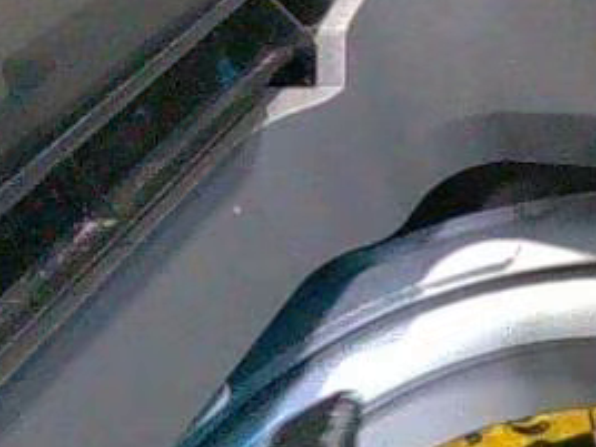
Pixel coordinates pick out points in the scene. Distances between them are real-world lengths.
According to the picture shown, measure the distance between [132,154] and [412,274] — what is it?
15.5 centimetres

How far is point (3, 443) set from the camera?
9.62 inches

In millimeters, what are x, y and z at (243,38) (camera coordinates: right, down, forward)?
(-17, -61, 314)

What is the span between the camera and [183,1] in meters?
0.314

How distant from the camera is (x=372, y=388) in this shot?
0.401 m

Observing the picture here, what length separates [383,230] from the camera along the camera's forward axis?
0.364 metres

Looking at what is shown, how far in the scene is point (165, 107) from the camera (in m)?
0.294

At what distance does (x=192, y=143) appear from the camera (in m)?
0.296

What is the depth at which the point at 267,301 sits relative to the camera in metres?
0.321

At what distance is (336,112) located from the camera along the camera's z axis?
0.320m

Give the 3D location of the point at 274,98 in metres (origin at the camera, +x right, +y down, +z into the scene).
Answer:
(-0.007, -0.041, 0.310)

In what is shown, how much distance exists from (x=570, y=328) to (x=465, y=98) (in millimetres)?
119

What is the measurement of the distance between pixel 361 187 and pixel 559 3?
3.78 inches

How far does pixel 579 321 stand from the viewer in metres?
0.389

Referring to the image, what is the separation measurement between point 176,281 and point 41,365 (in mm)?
48

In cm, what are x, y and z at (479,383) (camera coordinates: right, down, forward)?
(8.3, 7.3, 40.4)
